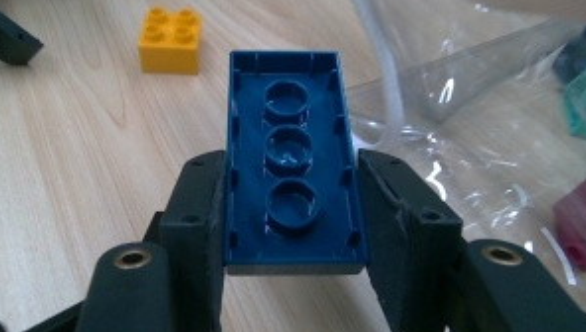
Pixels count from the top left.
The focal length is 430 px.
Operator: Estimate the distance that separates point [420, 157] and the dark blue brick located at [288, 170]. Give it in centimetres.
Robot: Best guess: 14 centimetres.
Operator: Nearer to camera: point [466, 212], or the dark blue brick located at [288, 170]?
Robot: It's the dark blue brick located at [288, 170].
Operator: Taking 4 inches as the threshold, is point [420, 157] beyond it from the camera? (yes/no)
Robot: Yes.
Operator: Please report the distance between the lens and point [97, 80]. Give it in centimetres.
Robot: About 23 centimetres from the camera.
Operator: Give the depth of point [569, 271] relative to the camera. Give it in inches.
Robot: I'd say 8 inches.
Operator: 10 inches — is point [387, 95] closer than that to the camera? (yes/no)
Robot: Yes.
